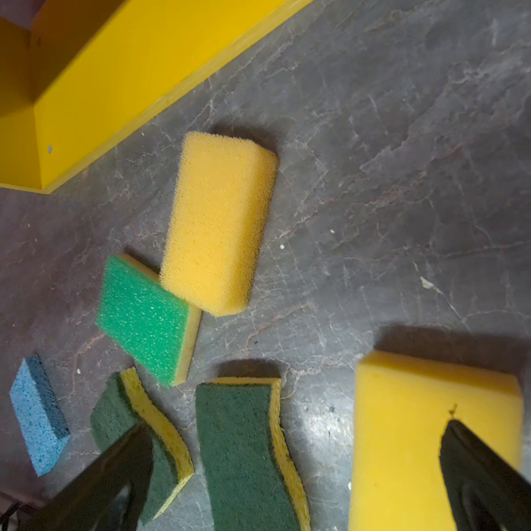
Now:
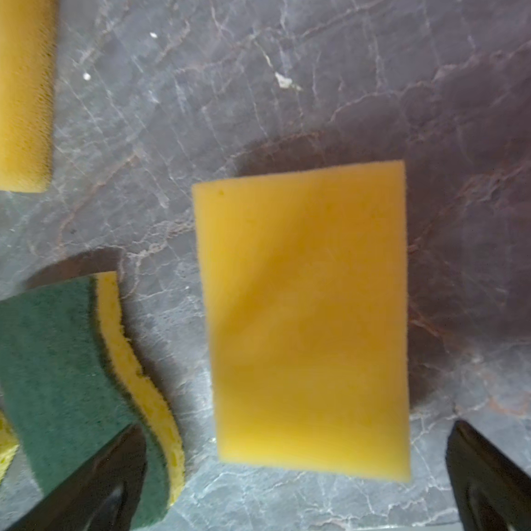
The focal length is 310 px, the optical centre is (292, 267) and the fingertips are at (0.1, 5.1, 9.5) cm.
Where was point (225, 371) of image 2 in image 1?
[363, 501]
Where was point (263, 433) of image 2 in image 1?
out of view
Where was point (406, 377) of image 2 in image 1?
out of view
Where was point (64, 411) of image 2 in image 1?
[240, 475]
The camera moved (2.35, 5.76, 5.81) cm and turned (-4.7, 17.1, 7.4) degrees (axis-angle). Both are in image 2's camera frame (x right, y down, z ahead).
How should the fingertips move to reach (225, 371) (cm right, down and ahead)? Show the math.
Match in image 1: (363, 501)
Lens distortion: small, but non-square pixels can throw off triangulation
Depth ≈ 11.2 cm
Right of the camera ≈ -2.4 cm
Down from the camera ≈ 3.5 cm
From the fingertips = (right, down, depth) - fingertips = (-2.4, 3.5, 11.2) - (0.1, 5.1, 9.5) = (-2.5, -1.6, 1.7) cm
Between the fingers? no
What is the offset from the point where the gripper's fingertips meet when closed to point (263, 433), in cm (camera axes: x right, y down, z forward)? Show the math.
Match in image 1: out of view, so can't triangulate
Depth ≈ 11.1 cm
Right of the camera ≈ -1.0 cm
Down from the camera ≈ 5.5 cm
From the fingertips = (right, down, depth) - fingertips = (-1.0, 5.5, 11.1) - (0.1, 5.1, 9.5) = (-1.1, 0.4, 1.6) cm
Between the fingers? maybe
